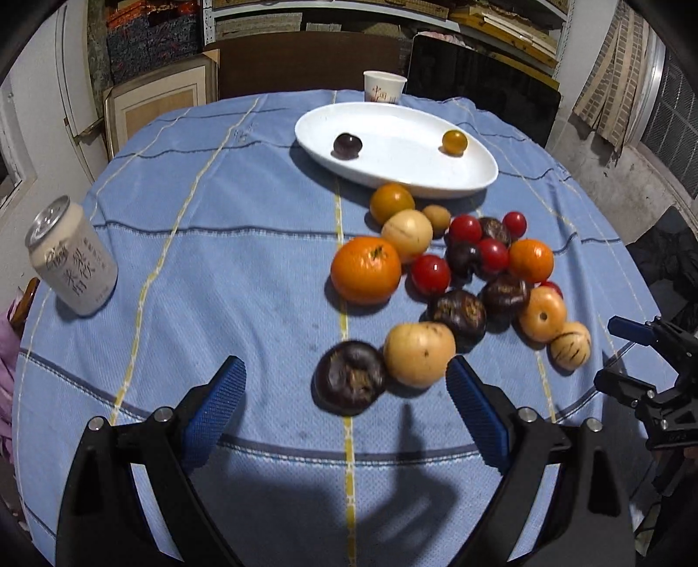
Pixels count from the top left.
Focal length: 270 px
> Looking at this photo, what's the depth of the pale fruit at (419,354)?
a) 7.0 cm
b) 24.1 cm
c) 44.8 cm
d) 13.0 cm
d
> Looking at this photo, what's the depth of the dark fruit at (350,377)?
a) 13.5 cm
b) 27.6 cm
a
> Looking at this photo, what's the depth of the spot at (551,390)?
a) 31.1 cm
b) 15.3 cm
b
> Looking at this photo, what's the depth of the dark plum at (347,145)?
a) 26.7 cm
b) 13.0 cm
a
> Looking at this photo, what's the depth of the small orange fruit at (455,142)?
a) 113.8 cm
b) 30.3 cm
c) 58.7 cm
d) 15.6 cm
b
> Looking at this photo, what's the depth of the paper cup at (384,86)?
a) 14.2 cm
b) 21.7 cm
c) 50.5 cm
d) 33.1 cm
d
